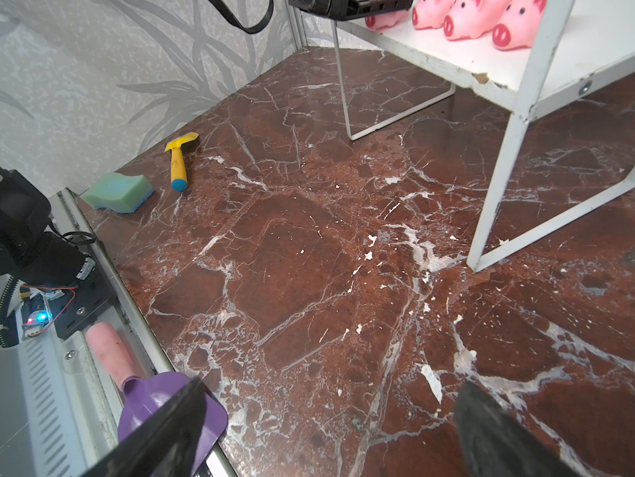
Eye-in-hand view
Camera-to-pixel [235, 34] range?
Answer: Its depth is about 73.0 cm.
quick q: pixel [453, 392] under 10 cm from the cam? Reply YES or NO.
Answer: NO
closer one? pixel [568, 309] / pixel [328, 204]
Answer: Pixel [568, 309] is closer.
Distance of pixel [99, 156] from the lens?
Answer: Roughly 63.1 cm from the viewpoint.
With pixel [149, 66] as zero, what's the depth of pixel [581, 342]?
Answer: -42.4 cm.
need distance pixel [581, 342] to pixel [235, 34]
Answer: About 89.8 cm.
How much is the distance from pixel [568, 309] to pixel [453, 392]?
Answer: Just about 12.3 cm.
